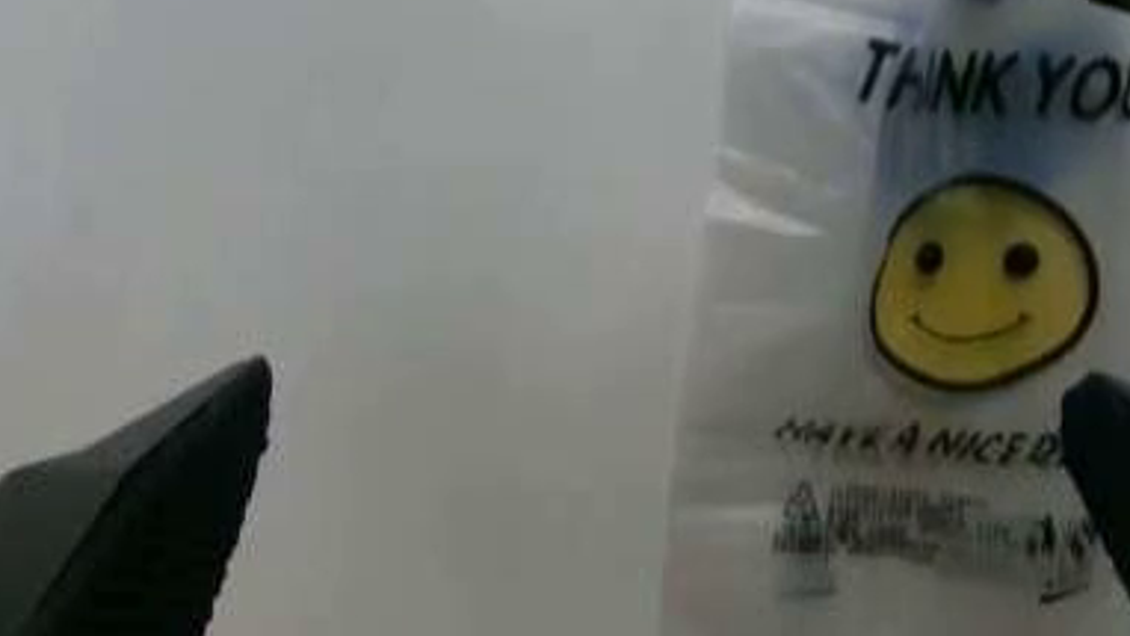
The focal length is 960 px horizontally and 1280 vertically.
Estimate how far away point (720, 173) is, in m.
0.49
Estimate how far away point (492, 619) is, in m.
0.54
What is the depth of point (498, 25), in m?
0.47
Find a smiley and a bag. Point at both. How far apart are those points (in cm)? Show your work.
Smiley: pixel (989, 273), depth ≈ 49.3 cm
Bag: pixel (956, 217), depth ≈ 48.7 cm
Offset in the image plane ≈ 2.8 cm
Depth offset = 49.3 − 48.7 = 0.6 cm
Total distance = √(offset in the image plane² + depth offset²) = √(2.8² + 0.6²) = 2.9 cm
